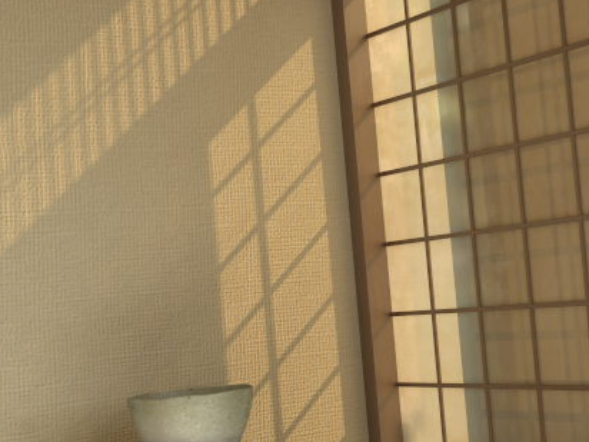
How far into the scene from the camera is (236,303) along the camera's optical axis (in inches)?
169

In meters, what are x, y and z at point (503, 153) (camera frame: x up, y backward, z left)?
(0.21, -3.94, -0.66)

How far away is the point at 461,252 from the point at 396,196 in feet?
1.32

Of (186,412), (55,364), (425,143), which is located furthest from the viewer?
(425,143)

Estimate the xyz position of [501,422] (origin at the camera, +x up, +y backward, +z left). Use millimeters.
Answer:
(-645, -4004, -659)

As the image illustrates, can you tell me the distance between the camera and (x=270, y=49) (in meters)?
4.45

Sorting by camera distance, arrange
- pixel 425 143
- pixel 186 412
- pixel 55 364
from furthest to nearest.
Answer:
pixel 425 143, pixel 55 364, pixel 186 412

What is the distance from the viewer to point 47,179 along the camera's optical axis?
401cm

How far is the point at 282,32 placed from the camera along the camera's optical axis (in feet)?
14.7

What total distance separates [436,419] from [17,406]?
4.50 feet

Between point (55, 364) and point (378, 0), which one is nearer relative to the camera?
point (55, 364)

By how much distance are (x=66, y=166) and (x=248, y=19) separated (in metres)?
0.84

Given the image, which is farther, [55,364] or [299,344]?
[299,344]

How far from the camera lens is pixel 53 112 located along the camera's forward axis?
4.03 meters

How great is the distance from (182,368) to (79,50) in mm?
1060

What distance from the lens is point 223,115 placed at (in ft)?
14.2

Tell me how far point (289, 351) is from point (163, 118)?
0.89m

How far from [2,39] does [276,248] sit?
112 cm

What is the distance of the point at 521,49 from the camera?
385 cm

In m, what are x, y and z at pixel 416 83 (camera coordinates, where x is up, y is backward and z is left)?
(0.47, -4.32, -0.42)

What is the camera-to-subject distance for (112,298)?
407 cm

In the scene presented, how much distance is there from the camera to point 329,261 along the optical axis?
449 cm

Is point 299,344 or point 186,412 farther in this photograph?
point 299,344
